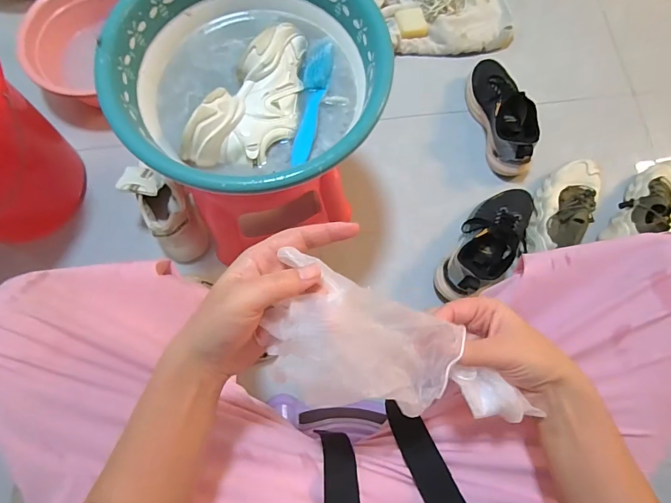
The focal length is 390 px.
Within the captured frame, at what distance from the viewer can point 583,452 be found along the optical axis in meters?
0.290

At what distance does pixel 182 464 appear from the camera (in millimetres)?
268

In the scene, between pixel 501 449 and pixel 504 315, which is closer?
pixel 504 315

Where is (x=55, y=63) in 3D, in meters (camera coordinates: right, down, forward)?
(-0.628, -0.423, 0.877)

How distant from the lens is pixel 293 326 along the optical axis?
0.260 m

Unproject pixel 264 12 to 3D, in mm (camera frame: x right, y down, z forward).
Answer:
(-111, -375, 613)

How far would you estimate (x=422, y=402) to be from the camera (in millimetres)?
293

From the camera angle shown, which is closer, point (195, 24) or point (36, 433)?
point (36, 433)

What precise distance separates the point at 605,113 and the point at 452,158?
1.271ft

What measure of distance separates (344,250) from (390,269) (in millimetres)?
100

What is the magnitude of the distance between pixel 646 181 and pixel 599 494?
2.581ft

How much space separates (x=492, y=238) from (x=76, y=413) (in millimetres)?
728

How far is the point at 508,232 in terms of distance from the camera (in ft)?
2.553

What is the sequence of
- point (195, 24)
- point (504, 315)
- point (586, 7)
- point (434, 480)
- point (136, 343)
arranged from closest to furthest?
point (504, 315) → point (434, 480) → point (136, 343) → point (195, 24) → point (586, 7)

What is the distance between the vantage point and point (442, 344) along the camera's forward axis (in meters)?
0.288

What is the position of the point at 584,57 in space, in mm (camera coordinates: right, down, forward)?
(614, -479, 965)

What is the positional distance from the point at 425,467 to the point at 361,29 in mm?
549

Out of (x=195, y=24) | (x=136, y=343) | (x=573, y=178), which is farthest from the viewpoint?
(x=573, y=178)

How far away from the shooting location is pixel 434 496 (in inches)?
13.46

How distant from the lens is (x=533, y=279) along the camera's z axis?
0.404 metres

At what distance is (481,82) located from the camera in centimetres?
89.0

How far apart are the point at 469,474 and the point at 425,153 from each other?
69.4 centimetres
